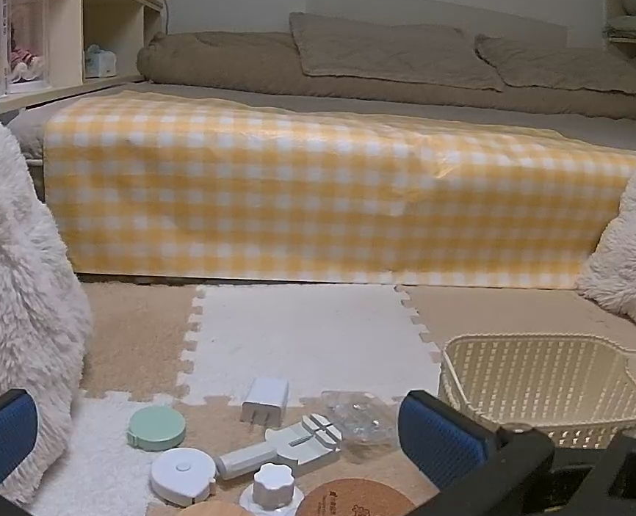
Between the floor mat @ column 308, row 334 and the white round tape-like case @ column 183, row 475, the greater distance from the camera belongs to the floor mat.
In the comparison between the small white knob @ column 272, row 492 and the white charger plug @ column 265, row 400, the closer to the camera is the small white knob.
Pixel column 162, row 149 lies at roughly seventy centimetres from the camera.
Comparing pixel column 280, row 384 with the mint green round case @ column 155, row 427, the object at greater depth is pixel column 280, row 384.
